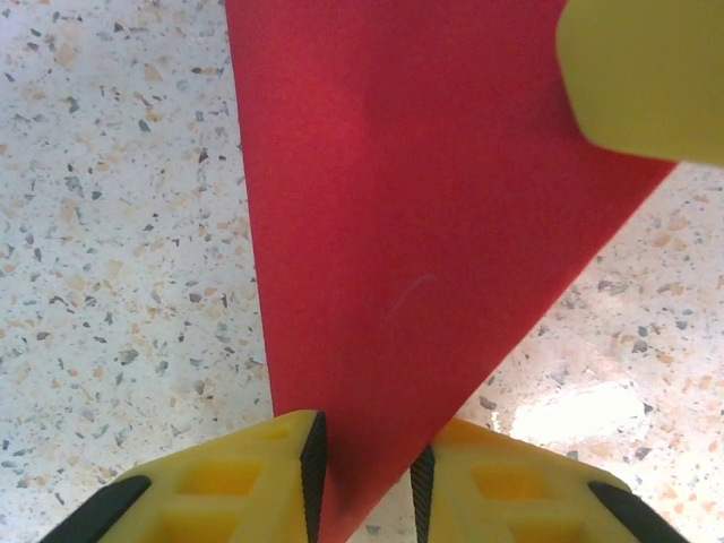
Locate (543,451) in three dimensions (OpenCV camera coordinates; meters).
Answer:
(0.029, 0.029, 0.070)

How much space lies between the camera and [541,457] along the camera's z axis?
0.07 meters

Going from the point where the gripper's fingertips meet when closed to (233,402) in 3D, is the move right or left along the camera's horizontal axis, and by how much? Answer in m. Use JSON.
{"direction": "left", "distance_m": 0.030}

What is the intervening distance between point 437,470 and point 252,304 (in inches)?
2.13

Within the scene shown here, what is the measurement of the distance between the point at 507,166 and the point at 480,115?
1.1 cm

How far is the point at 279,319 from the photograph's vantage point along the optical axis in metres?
0.10

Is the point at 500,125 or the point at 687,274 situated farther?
the point at 687,274

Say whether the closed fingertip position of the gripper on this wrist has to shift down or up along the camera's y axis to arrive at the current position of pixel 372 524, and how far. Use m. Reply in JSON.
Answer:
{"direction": "down", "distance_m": 0.023}

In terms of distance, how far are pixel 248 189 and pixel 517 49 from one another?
61 mm

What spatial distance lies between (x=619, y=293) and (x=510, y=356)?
0.03m

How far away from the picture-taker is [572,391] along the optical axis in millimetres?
98

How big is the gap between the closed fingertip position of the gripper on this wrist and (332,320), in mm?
25

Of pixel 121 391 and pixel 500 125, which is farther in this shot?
pixel 121 391

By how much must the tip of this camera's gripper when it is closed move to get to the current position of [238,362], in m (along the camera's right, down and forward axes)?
(-0.029, -0.014, 0.006)

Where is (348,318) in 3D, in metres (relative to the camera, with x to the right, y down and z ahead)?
(-0.003, 0.010, 0.093)

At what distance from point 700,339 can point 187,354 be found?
11.5 cm

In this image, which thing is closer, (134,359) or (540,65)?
(540,65)

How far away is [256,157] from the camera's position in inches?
3.83

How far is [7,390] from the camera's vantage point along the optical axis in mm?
101

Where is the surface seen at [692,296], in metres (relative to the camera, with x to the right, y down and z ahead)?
(0.074, 0.006, 0.097)

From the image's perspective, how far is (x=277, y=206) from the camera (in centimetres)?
9.7

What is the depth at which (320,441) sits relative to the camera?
0.09 meters

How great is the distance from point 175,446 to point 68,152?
2.82 inches

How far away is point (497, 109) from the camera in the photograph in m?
0.08

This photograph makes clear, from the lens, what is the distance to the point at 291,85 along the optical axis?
3.74 inches
